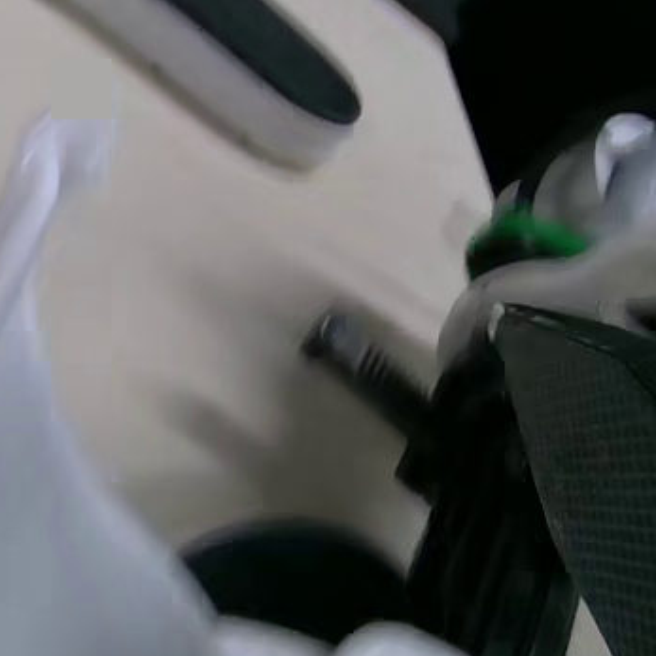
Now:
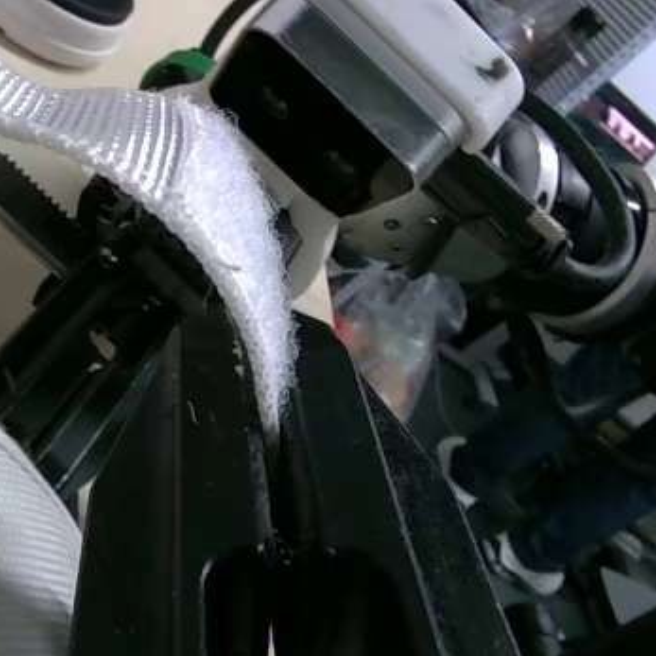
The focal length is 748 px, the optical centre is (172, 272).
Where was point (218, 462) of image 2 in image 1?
on the gripper
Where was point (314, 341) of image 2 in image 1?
on the gripper
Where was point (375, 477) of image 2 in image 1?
on the gripper
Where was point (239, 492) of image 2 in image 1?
on the gripper
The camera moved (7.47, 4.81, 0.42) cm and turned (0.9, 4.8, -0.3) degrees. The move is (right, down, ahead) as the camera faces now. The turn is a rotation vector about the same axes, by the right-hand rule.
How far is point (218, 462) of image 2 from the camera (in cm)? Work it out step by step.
Same point in image 1: it moves with the camera, so can't triangulate
Estimated depth ≈ 6.2 cm
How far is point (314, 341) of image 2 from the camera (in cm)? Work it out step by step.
Same point in image 1: it moves with the camera, so can't triangulate
Estimated depth ≈ 7.8 cm
